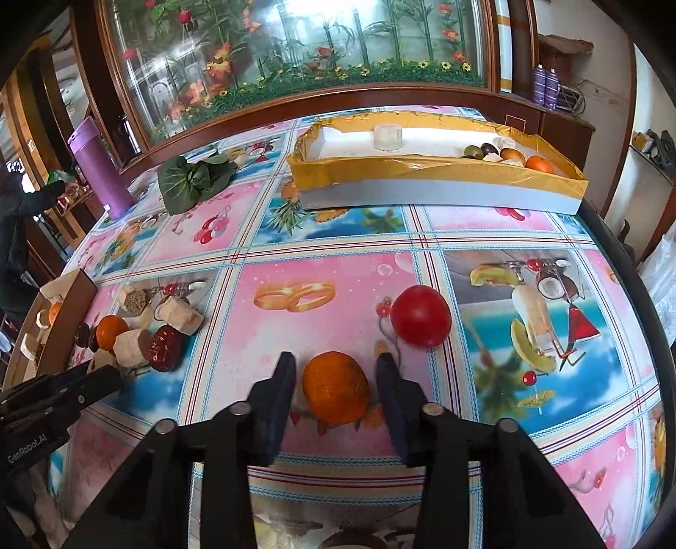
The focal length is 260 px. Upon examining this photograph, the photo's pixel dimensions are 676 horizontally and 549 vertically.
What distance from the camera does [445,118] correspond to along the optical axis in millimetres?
298

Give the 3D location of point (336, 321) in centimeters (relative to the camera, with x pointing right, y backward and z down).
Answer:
(-0.1, -14.9, 2.7)

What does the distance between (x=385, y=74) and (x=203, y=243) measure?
1154 mm

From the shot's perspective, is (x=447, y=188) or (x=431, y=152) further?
(x=431, y=152)

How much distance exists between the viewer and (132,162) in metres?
1.044

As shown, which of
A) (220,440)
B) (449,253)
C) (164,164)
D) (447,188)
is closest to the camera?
(220,440)

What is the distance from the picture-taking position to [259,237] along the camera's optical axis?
21.4 centimetres

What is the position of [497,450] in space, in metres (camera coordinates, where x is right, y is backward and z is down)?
(0.048, -0.053, 0.051)

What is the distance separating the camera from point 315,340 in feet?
0.468

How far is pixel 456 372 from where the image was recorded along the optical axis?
0.117m

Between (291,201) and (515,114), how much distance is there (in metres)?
1.268

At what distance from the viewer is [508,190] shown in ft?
0.595

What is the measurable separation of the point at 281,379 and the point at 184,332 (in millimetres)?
93

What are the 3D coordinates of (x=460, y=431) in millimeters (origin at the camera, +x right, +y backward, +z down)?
(38, -62, 47)

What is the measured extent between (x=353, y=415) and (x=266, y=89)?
132.2cm

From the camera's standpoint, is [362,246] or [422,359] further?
[362,246]

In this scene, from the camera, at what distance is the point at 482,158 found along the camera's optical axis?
0.239 meters

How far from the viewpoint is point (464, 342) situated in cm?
12.7

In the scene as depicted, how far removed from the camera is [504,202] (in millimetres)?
193

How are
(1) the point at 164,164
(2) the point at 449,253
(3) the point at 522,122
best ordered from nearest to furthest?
1. (2) the point at 449,253
2. (1) the point at 164,164
3. (3) the point at 522,122

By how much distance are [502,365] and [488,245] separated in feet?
0.309

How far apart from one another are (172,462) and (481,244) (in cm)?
21.3

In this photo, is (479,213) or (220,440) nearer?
(220,440)
